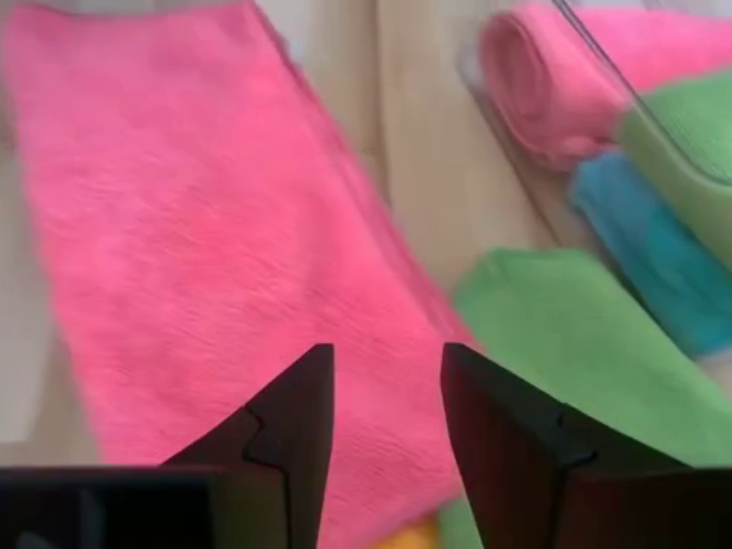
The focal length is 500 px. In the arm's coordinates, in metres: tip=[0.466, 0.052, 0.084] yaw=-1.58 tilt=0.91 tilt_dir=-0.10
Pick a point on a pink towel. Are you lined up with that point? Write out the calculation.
Pink towel: pixel (224, 256)
Spot straight below the gripper: (346, 453)
Error right in the picture ≈ -0.056 m
Error up in the picture ≈ 0.082 m
Picture right, in the arm's axes = (cos(yaw), sin(yaw)) = (cos(-1.58), sin(-1.58)) = (-0.009, -1.000)
Picture up, in the arm's axes = (-sin(yaw), cos(yaw)) = (1.000, -0.009)
Move = error right × picture right + error up × picture up = -0.056 × (-0.009, -1.000) + 0.082 × (1.000, -0.009) = (0.083, 0.055) m
Target = tip + move = (0.466, 0.052) + (0.083, 0.055) = (0.549, 0.107) m
Distance to move = √(0.083² + 0.055²) = 0.100 m
Lined up (within 0.02 m)? 0.100 ≥ 0.02, so no
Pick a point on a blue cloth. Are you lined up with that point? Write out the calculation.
Blue cloth: pixel (706, 313)
Spot straight below the gripper: (346, 453)
Error right in the picture ≈ 0.144 m
Error up in the picture ≈ 0.052 m
Picture right, in the arm's axes = (cos(yaw), sin(yaw)) = (cos(-1.58), sin(-1.58)) = (-0.009, -1.000)
Picture up, in the arm's axes = (-sin(yaw), cos(yaw)) = (1.000, -0.009)
Move = error right × picture right + error up × picture up = 0.144 × (-0.009, -1.000) + 0.052 × (1.000, -0.009) = (0.051, -0.144) m
Target = tip + move = (0.466, 0.052) + (0.051, -0.144) = (0.517, -0.092) m
Distance to move = √(0.051² + (-0.144)²) = 0.153 m
Lined up (within 0.02 m)? 0.153 ≥ 0.02, so no
